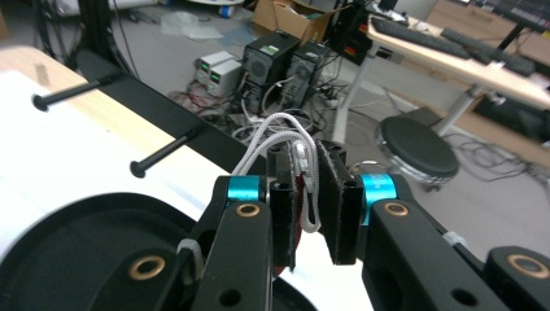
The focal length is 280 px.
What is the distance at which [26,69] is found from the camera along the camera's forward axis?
1.506ft

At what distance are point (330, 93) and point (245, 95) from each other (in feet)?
2.346

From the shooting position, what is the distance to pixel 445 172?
0.950 metres

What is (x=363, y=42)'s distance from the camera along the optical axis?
248.4 centimetres

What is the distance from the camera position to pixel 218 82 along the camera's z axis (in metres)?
1.569

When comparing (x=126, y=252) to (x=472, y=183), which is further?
(x=472, y=183)

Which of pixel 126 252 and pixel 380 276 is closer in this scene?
pixel 380 276

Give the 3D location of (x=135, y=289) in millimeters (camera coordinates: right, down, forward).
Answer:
(-24, 23, 48)

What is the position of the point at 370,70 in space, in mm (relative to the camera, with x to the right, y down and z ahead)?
(557, -493, 1639)

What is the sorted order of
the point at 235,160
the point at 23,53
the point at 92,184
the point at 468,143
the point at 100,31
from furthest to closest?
1. the point at 468,143
2. the point at 100,31
3. the point at 23,53
4. the point at 92,184
5. the point at 235,160

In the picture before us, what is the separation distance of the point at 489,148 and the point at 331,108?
4.320 feet

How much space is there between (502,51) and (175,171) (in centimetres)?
168.5

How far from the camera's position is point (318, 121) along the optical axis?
5.814 feet

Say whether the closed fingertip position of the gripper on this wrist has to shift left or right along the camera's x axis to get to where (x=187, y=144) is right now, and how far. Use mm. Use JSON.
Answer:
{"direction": "left", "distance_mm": 61}

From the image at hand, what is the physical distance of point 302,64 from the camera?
156.6cm

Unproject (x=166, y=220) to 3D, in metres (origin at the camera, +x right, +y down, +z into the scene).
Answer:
(-0.118, 0.072, 0.308)

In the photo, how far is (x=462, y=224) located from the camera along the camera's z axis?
1.468 meters

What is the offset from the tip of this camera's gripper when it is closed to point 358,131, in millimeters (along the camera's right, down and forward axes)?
(538, -160, 1726)

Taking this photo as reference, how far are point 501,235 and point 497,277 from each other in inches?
74.29

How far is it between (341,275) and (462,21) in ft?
7.162

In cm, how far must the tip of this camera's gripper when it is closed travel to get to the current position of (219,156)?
6.2

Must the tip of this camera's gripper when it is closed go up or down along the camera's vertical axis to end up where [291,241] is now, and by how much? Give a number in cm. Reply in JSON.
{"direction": "down", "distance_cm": 1.8}

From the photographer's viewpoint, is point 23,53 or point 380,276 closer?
point 380,276

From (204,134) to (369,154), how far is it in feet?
5.406

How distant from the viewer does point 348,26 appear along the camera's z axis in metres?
2.465

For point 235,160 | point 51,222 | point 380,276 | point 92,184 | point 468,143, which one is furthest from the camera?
point 468,143

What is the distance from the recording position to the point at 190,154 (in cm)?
40.0
